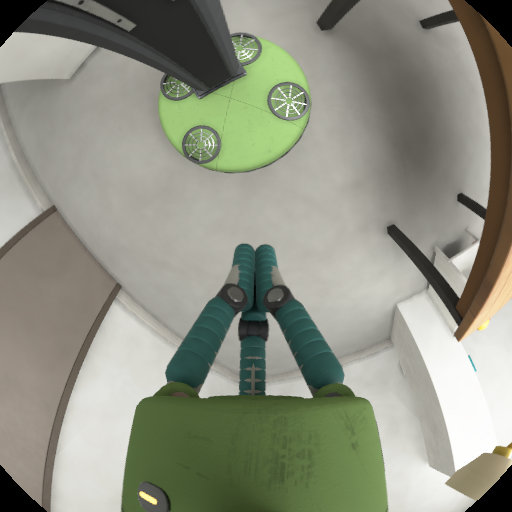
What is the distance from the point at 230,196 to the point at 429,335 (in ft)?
5.934

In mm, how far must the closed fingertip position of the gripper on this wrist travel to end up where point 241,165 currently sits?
593

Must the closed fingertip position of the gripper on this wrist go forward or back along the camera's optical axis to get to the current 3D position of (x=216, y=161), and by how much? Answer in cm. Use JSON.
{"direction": "forward", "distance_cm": 48.8}

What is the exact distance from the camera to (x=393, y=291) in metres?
1.377

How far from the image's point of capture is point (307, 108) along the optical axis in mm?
499

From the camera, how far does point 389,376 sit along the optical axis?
63.13 inches

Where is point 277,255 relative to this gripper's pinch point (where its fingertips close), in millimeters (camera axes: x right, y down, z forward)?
(126, -9, 1020)

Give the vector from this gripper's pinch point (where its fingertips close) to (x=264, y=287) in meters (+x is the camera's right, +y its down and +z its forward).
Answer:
(0.005, 0.010, -0.031)

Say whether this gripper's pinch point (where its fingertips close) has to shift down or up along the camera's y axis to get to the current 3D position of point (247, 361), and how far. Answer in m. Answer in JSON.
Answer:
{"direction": "down", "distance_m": 0.048}

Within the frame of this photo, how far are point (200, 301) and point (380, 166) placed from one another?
143.8cm

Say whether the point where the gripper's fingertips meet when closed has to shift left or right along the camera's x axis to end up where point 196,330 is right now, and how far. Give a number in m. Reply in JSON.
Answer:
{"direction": "left", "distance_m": 0.021}

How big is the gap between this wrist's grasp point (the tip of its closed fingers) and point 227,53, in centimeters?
45.5

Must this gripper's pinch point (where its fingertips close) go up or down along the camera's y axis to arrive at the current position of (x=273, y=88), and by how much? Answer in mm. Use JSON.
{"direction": "up", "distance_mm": 526}

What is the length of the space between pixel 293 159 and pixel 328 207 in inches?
12.31

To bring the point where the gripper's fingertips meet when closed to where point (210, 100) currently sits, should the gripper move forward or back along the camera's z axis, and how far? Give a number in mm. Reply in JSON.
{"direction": "forward", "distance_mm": 357}

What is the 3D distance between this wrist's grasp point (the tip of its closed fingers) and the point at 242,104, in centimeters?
61.0

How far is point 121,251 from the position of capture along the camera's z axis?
3.687ft

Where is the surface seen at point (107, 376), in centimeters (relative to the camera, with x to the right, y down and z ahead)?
(-102.8, 83.5, 92.5)

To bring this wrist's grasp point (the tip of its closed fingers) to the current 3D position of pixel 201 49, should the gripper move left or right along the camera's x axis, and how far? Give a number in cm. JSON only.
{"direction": "left", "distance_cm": 9.4}

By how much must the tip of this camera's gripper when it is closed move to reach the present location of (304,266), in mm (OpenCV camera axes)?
(300, 59, 1070)
